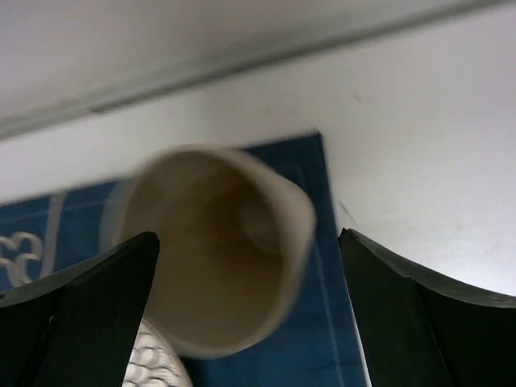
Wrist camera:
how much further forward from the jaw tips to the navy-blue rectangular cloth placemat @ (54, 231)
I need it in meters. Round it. 0.09 m in the pointing direction.
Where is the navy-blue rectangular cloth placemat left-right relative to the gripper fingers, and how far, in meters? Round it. Best guess: 0.20 m left.
